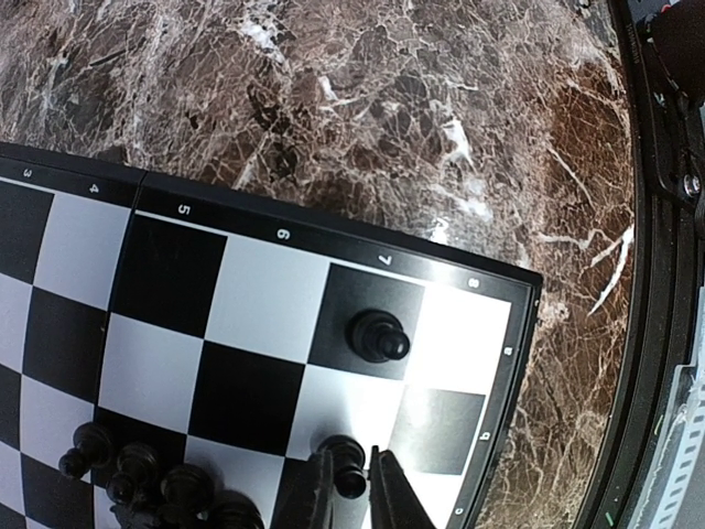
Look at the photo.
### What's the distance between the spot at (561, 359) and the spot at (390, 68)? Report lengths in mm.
142 millimeters

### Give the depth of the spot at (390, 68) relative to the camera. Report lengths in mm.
137 millimeters

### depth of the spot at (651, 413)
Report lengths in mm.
154 millimeters

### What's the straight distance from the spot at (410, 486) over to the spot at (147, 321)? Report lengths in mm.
86 millimeters

